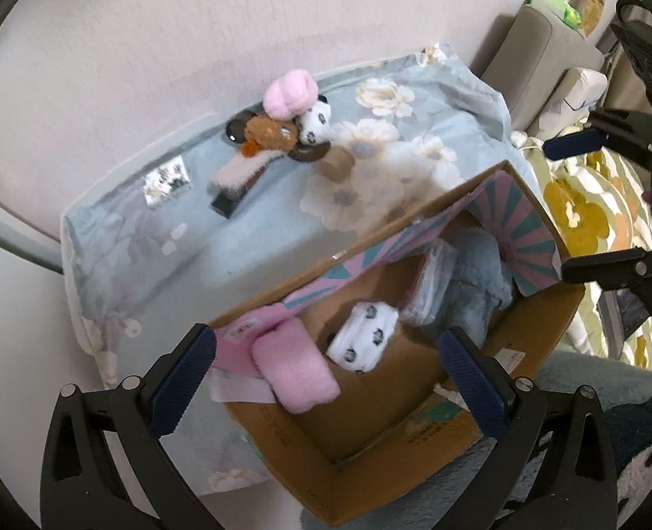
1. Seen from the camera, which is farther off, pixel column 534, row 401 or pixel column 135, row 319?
pixel column 135, row 319
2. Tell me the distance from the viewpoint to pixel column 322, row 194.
around 0.302 m
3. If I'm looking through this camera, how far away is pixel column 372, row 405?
around 0.239 m
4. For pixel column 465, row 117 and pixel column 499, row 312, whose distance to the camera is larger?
pixel column 465, row 117
